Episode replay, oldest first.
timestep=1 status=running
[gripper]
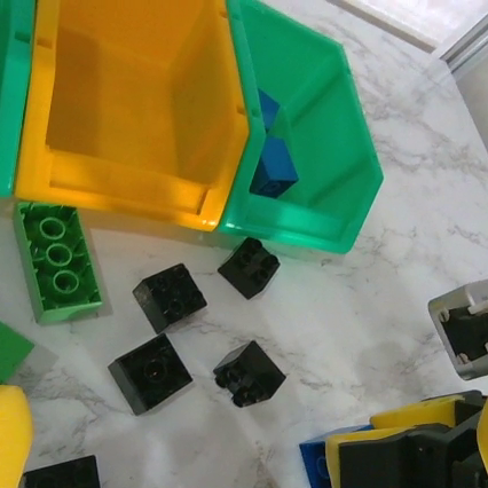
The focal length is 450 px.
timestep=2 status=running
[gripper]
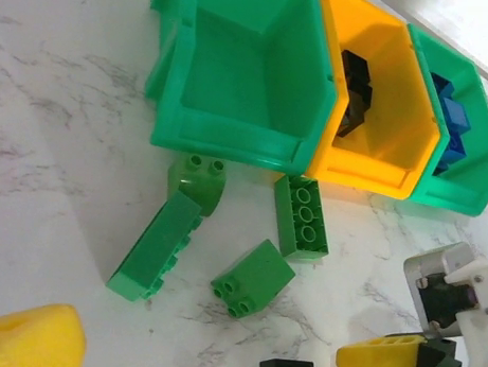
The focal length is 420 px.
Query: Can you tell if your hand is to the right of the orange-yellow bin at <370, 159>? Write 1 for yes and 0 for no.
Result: 0
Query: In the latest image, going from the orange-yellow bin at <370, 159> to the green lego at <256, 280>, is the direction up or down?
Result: down
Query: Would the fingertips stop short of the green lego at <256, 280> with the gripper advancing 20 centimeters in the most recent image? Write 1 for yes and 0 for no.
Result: 0
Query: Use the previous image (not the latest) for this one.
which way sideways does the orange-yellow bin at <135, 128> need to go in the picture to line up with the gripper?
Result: right
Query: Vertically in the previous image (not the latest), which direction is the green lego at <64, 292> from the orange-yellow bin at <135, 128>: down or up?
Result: down
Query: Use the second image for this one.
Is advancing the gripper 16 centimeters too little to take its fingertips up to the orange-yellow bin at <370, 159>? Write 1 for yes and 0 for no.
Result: 1
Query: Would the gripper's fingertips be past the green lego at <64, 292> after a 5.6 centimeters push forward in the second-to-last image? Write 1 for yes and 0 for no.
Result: 0
